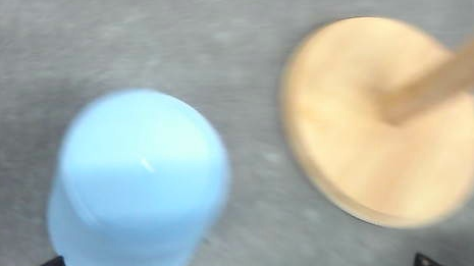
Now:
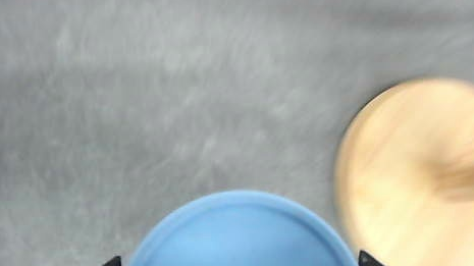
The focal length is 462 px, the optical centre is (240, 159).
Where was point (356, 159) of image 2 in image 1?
[299, 80]
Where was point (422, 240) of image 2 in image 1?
[367, 158]
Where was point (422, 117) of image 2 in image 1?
[362, 47]
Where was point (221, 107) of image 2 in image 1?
[164, 29]
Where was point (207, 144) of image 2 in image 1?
[149, 62]
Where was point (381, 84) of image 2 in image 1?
[322, 20]
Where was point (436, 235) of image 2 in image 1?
[381, 155]
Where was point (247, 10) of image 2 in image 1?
out of view
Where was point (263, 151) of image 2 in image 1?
[207, 72]
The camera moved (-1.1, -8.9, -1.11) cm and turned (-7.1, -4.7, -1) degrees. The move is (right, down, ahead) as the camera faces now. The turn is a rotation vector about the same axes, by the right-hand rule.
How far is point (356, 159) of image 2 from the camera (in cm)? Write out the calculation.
Same point in image 1: (299, 80)
Lens distortion: small
Corrected for the turn = (299, 80) rotated by (7.1, 4.7, 1) degrees = (342, 19)
Parallax in y = 19 - 159 = -140 px
Pixels from centre = 19 - 159 = -140 px
Depth = (focal length * move down - pixels from centre * move ahead) / parallax = (462 * (-8.9) - (-140) * (-1.11)) / (-140) = (-4111.8 - 155.4) / (-140) = -4267.2 / (-140) = 30.5 cm
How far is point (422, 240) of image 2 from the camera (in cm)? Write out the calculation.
Same point in image 1: (367, 158)
Lens distortion: small
Corrected for the turn = (367, 158) rotated by (7.1, 4.7, 1) degrees = (411, 102)
Parallax in y = 102 - 240 = -138 px
Pixels from centre = 102 - 159 = -57 px
Depth = (focal length * move down - pixels from centre * move ahead) / parallax = (462 * (-8.9) - (-57) * (-1.11)) / (-138) = (-4111.8 - 63.27) / (-138) = -4175.07 / (-138) = 30.3 cm
